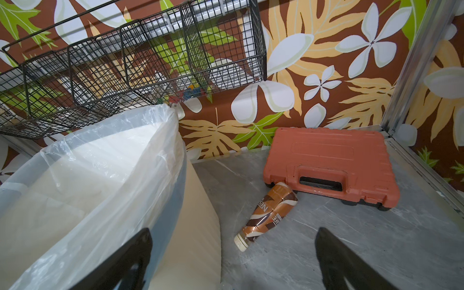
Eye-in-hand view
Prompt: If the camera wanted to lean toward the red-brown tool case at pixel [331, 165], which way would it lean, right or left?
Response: right

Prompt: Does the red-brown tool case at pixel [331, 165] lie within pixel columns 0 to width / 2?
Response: no

